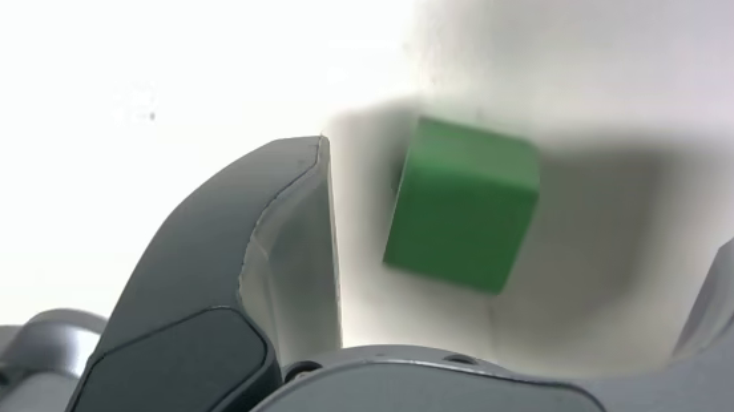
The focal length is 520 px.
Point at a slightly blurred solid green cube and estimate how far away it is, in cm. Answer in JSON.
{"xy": [463, 204], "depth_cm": 15.4}
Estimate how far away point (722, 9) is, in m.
0.149
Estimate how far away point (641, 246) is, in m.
0.188
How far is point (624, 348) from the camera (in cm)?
20.8
